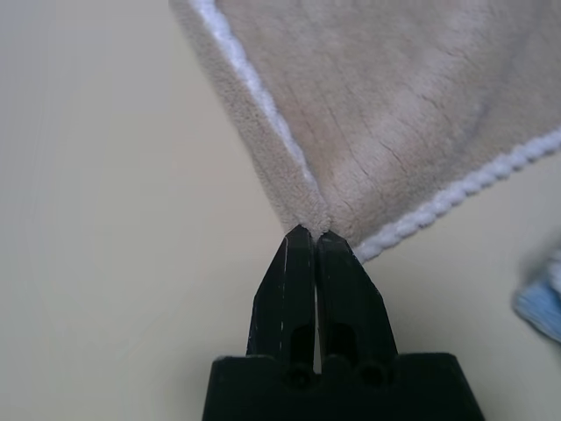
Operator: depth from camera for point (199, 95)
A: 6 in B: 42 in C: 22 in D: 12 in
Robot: A: 6 in
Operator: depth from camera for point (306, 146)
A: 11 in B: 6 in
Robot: B: 6 in
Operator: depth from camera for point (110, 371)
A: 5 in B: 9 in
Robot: A: 5 in
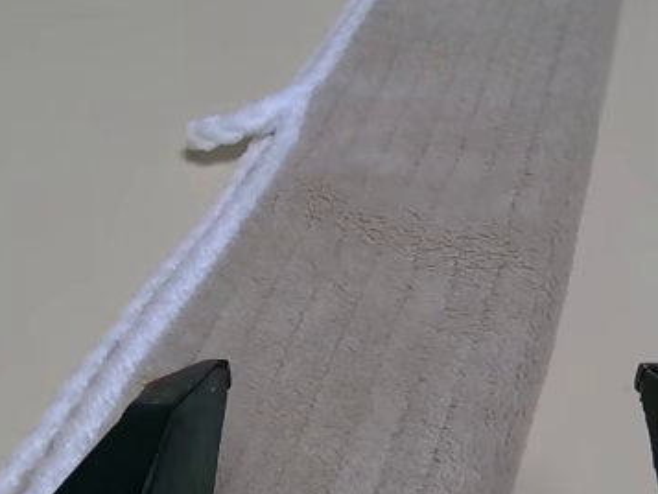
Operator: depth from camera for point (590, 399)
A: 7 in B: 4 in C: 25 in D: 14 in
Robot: A: 7 in
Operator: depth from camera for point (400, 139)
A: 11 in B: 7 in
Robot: A: 11 in
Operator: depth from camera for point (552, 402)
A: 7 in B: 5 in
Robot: A: 7 in
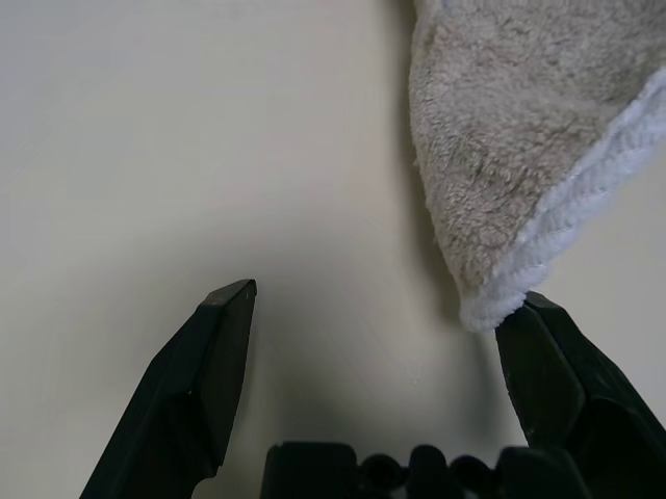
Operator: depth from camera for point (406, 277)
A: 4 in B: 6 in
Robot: B: 6 in
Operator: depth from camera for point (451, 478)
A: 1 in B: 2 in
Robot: B: 2 in
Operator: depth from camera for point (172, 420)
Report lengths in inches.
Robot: 3 in
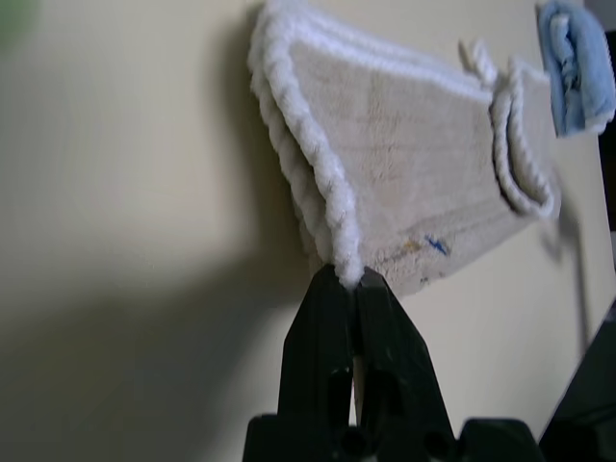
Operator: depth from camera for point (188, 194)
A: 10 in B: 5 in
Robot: B: 5 in
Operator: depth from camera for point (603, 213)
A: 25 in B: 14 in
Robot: A: 25 in
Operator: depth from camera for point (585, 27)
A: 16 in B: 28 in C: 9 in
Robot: A: 16 in
